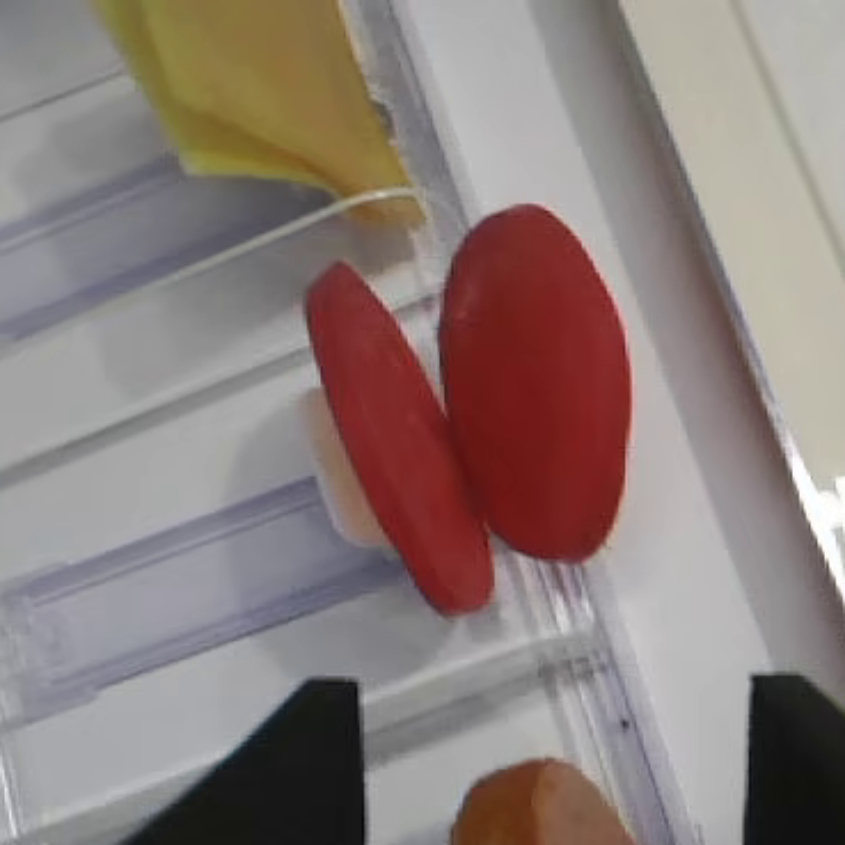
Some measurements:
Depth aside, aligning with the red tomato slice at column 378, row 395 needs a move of four centimetres left and zero centimetres up.
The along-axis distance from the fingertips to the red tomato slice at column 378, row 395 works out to thirteen centimetres.
